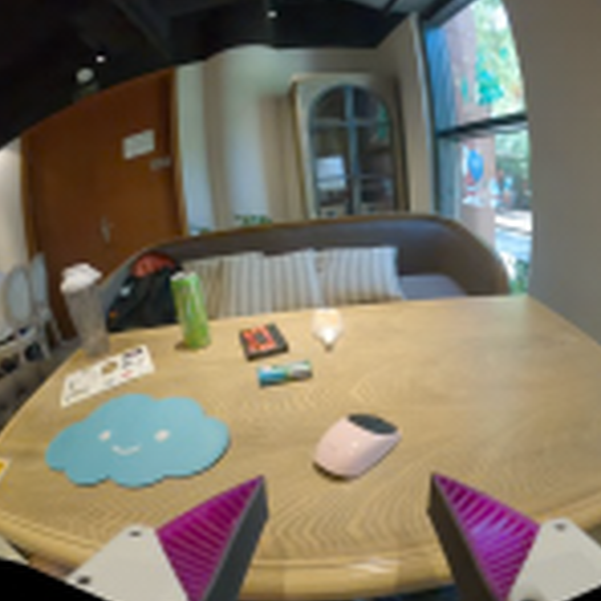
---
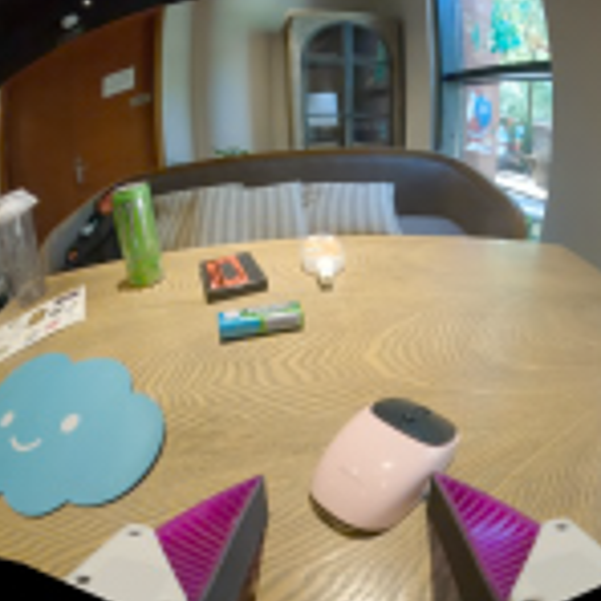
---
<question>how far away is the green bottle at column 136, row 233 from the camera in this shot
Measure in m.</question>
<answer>0.46 m</answer>
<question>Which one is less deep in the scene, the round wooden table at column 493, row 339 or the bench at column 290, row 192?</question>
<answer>the round wooden table</answer>
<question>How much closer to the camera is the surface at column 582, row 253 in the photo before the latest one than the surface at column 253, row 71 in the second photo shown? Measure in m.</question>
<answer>1.47 m</answer>
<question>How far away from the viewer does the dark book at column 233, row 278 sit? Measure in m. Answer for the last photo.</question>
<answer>0.45 m</answer>
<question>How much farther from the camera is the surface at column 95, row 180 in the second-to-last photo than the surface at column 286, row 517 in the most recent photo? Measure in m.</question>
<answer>2.73 m</answer>
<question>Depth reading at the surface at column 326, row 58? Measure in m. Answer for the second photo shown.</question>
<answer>2.16 m</answer>
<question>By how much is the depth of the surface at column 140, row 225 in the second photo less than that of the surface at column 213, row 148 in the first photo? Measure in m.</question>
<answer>2.47 m</answer>
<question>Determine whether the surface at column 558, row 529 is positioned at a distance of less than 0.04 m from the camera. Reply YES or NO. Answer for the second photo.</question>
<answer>NO</answer>
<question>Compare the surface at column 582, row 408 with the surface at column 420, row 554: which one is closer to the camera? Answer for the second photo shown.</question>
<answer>the surface at column 420, row 554</answer>
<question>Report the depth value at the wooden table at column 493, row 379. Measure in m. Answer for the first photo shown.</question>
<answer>0.47 m</answer>
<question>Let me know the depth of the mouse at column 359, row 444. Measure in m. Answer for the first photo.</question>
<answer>0.34 m</answer>
